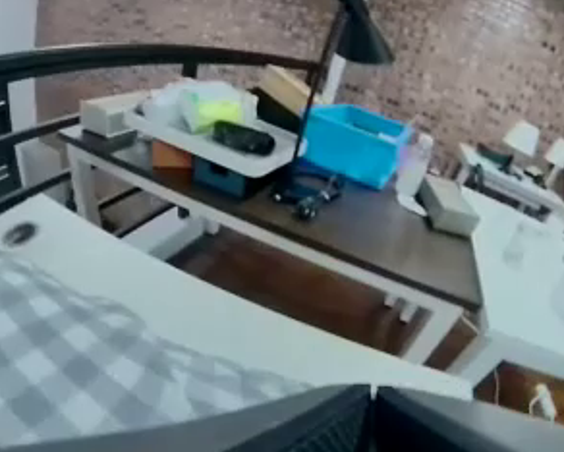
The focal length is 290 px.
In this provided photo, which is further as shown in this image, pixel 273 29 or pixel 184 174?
pixel 273 29

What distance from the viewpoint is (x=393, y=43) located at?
2129 millimetres

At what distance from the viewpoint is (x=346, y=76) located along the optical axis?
2.433 m

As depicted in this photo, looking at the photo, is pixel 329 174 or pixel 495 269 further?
pixel 329 174

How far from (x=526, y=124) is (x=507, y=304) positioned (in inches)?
62.37

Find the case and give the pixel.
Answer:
(4, 327)

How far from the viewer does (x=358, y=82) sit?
2.404 meters

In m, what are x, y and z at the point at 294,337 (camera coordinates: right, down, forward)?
(0.011, 0.138, 0.353)

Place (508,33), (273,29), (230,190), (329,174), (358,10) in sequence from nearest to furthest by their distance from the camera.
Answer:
1. (358,10)
2. (230,190)
3. (329,174)
4. (508,33)
5. (273,29)

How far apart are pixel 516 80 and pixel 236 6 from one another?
2.701 meters

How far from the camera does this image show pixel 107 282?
388 mm

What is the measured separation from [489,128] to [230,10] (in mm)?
2737

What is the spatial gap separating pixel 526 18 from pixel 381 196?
2.355 meters

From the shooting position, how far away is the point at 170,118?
0.655 meters

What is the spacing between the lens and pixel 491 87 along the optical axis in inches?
73.39

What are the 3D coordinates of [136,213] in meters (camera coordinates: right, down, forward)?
(-0.753, -0.068, 1.520)

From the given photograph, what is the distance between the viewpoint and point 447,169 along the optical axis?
7.552ft

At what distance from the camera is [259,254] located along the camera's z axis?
1.705m
